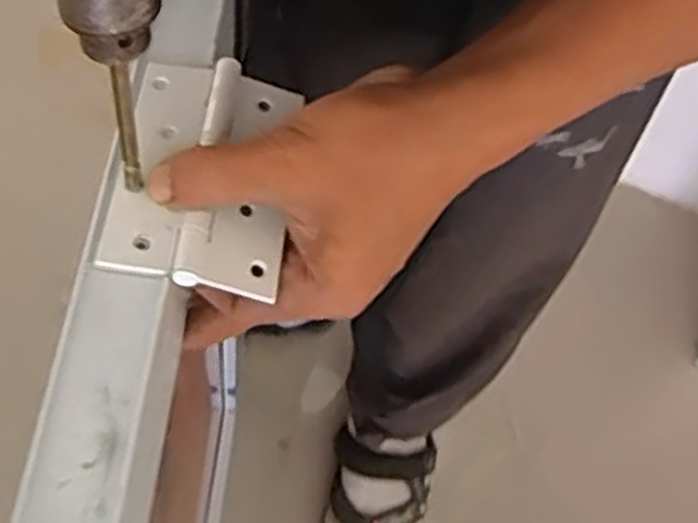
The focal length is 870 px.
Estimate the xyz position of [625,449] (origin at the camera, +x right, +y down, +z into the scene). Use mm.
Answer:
(356, 244, 1273)

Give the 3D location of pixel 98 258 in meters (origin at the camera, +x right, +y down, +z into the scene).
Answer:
(-0.096, -0.001, 0.328)

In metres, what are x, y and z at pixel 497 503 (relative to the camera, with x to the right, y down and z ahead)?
(0.193, 0.326, 1.281)

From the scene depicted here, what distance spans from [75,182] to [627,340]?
0.810 metres

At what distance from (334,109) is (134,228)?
3.60 inches

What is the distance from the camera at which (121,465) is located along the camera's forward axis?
0.975 feet

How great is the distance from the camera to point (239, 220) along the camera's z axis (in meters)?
0.350

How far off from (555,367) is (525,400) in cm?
6.4

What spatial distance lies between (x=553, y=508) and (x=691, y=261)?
15.38 inches

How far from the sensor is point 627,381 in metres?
1.309

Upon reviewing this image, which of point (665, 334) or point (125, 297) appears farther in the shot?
point (665, 334)

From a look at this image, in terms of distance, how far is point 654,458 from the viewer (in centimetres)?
125.9

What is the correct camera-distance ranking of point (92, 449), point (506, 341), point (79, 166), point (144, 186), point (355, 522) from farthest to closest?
point (79, 166) > point (355, 522) > point (506, 341) > point (144, 186) > point (92, 449)

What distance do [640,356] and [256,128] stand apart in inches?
41.31

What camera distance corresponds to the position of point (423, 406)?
2.705 ft

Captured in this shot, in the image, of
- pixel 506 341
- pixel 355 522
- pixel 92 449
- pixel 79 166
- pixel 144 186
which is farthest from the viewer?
pixel 79 166

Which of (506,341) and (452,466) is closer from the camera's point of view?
(506,341)

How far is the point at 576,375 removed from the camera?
4.378 ft

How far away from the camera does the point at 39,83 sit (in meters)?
1.285

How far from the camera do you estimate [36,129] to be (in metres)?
1.252

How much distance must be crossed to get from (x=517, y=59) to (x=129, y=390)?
0.179 meters

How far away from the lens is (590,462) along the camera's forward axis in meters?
1.274
